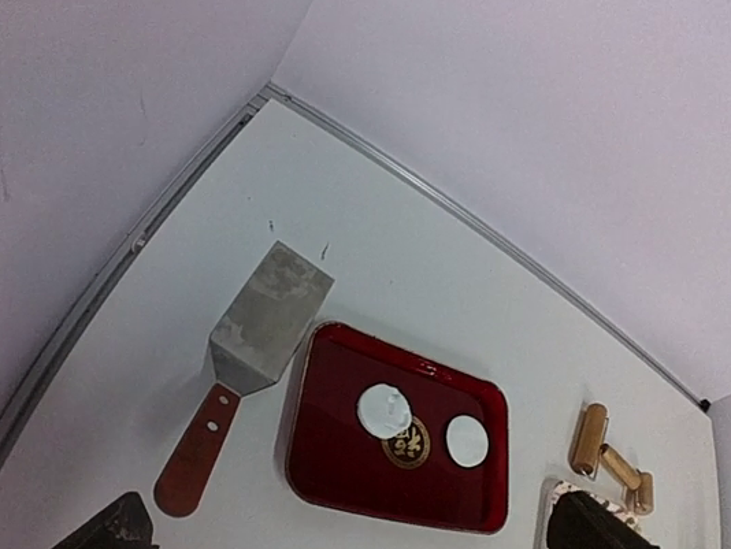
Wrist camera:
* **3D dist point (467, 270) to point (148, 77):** 455 millimeters
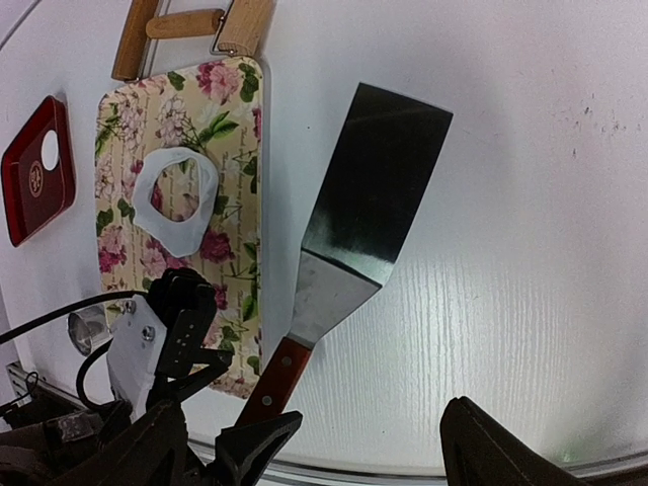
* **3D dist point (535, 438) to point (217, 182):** 346 millimeters
